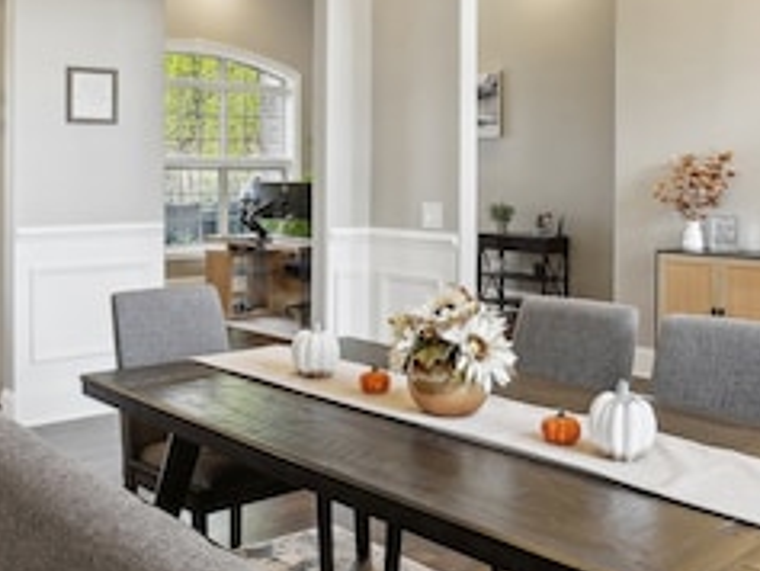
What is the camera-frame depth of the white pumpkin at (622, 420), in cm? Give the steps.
Edge pixels: (622, 380), (622, 461)
Actual size across the line of sight ≈ 16.0 cm
Apparent size = 461 - 380 = 81 px
Focal length ≈ 950 px
Depth = focal length × actual size / apparent size = 950 × 16.0 / 81 = 187.7 cm
